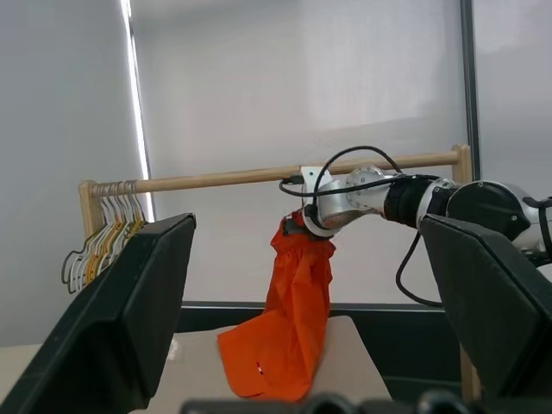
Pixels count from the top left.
From this vantage point, how far off is the wooden rail located at (216, 178)? Its depth is about 73.3 cm.
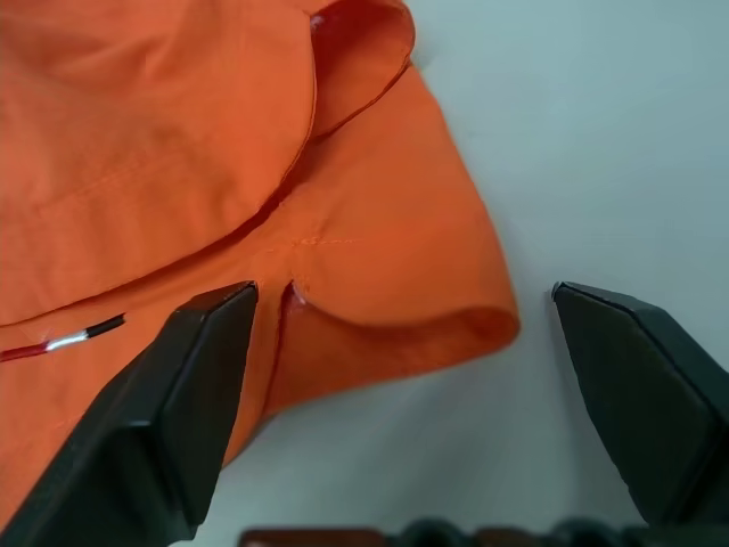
From this vantage point, how far off is the spot at (399, 113)? Its depth is about 12.7 cm.
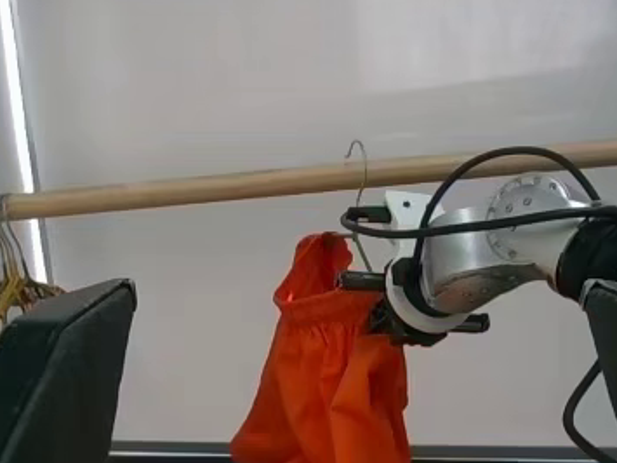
From this vantage point, how far off is the wooden rail located at (313, 178)? Its depth is about 63.3 cm.
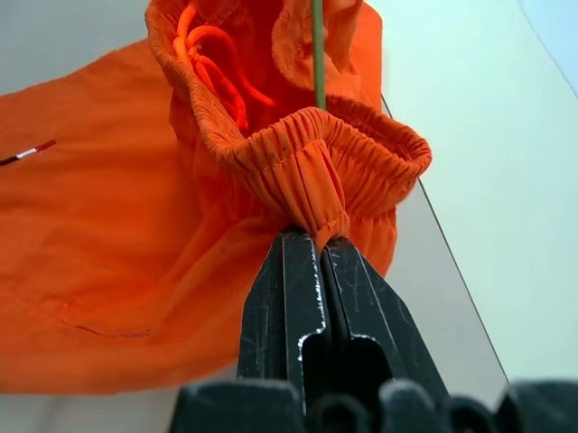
From this vantage point, how far off is the spot at (35, 353)? Its depth is about 17.9 cm.
